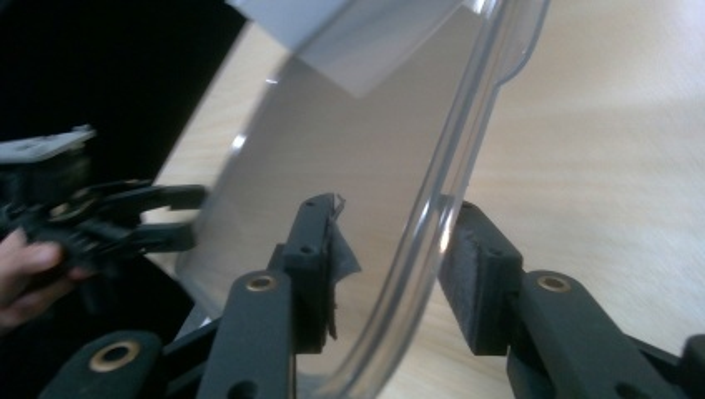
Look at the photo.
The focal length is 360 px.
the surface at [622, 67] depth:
139 millimetres
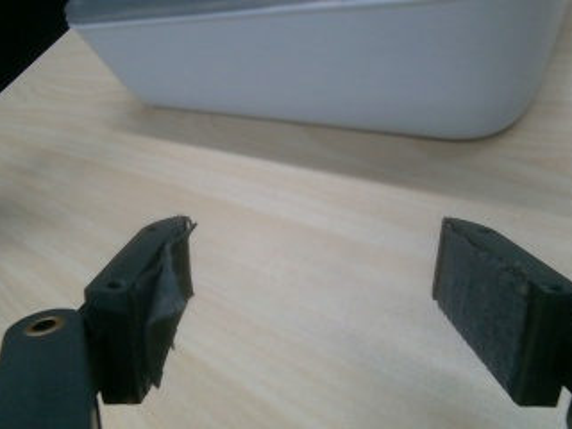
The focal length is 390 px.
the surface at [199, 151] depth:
268 millimetres
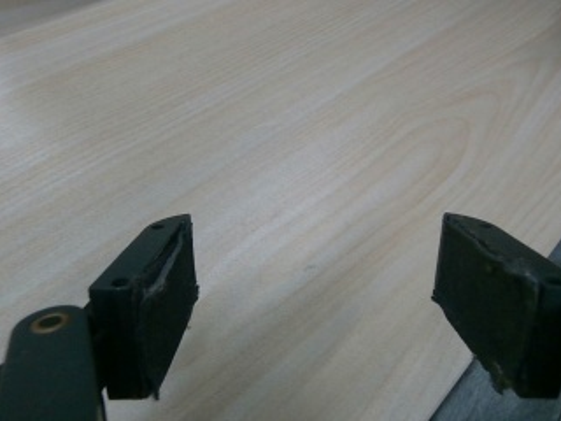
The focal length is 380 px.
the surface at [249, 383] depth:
113 millimetres
